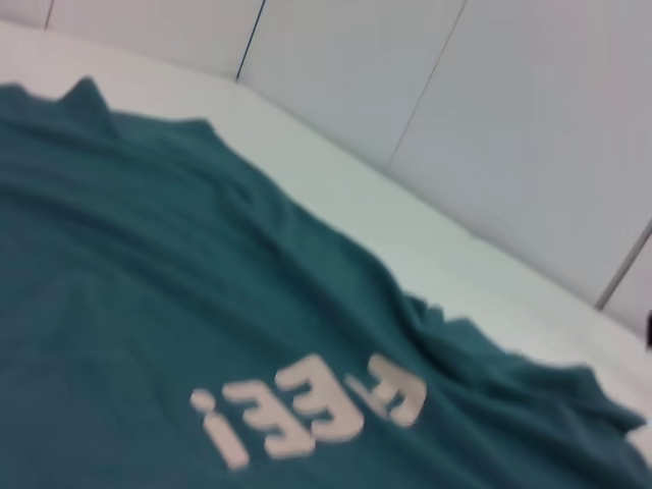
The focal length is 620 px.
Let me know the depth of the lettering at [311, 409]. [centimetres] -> I'd say 34.7 centimetres.
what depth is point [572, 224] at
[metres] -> That's 0.842 metres.
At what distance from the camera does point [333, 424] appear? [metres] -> I'd say 0.343 metres.
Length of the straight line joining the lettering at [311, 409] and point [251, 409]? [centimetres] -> Straight line: 3.8 centimetres.
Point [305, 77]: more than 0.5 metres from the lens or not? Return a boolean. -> True
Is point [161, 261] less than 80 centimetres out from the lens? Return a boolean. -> True
